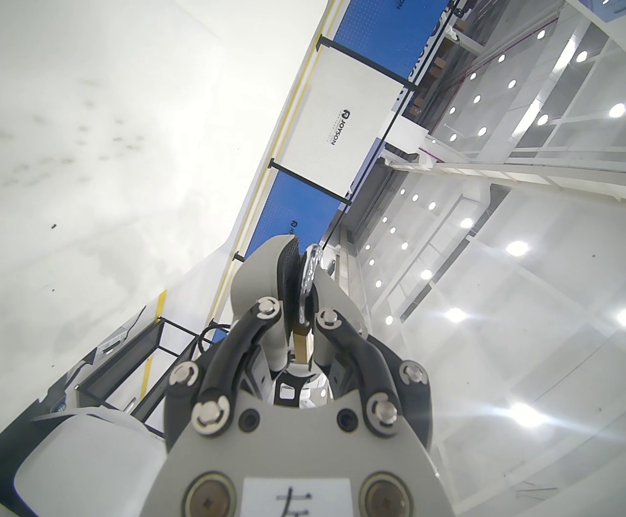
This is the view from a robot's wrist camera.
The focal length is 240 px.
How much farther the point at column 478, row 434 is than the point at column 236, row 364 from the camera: 11 feet.
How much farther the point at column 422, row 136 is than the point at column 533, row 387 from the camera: 8 feet.
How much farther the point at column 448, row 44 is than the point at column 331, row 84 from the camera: 10 feet.
